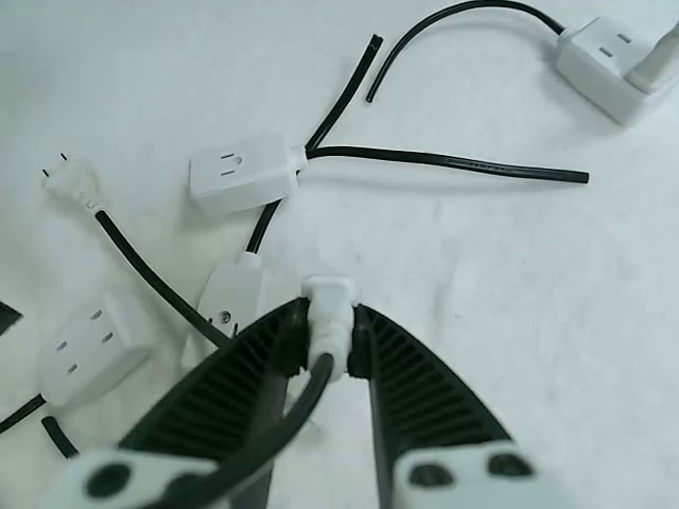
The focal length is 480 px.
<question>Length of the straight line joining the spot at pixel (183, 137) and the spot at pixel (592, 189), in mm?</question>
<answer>208</answer>
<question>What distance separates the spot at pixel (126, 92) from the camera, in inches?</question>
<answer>11.1</answer>
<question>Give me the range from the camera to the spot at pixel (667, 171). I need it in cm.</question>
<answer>21.7</answer>
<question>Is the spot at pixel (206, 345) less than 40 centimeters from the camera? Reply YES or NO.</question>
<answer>YES.</answer>
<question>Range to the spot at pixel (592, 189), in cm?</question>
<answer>21.9</answer>
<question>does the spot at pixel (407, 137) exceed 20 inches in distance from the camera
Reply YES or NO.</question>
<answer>NO.</answer>
